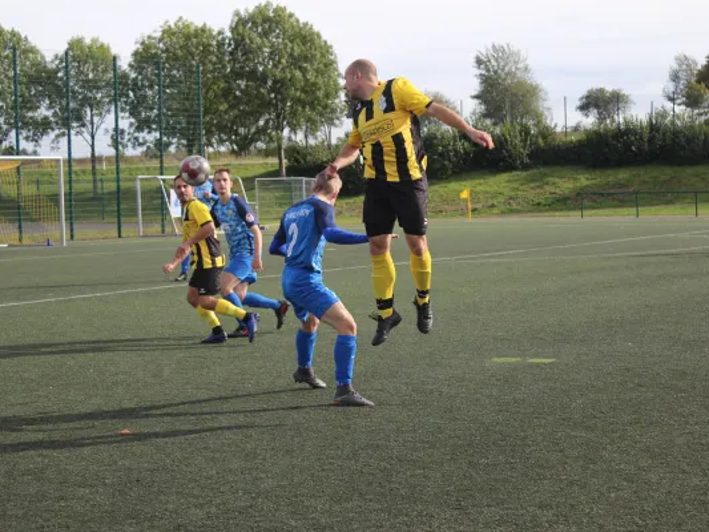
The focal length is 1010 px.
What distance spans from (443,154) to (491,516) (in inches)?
2509

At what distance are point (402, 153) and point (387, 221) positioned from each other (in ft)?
1.82

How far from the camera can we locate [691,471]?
510 cm

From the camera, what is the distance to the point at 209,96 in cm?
6977

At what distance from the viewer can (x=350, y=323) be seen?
24.0 ft

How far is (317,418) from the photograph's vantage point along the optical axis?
671cm

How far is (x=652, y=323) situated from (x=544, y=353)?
7.70 feet

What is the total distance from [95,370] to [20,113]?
28.4 meters

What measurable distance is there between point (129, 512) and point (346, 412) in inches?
97.4

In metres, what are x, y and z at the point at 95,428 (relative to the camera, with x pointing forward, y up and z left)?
(6.48, -1.05, 1.66)

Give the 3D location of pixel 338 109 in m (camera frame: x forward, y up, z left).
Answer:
(77.49, 11.95, 1.22)

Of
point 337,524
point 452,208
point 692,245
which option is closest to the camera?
point 337,524

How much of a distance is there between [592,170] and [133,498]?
61568 millimetres

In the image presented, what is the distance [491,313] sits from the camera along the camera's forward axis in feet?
40.8

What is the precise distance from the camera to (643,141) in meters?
63.4

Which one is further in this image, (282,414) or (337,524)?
(282,414)

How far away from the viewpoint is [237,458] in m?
5.62

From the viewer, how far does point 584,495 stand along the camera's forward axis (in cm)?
474

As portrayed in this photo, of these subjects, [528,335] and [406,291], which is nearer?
[528,335]

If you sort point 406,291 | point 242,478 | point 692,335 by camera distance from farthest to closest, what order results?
point 406,291 → point 692,335 → point 242,478

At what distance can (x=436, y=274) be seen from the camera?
1829 centimetres

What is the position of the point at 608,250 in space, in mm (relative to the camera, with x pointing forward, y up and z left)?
(23954, 360, -5976)

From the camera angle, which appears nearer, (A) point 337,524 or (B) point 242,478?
(A) point 337,524
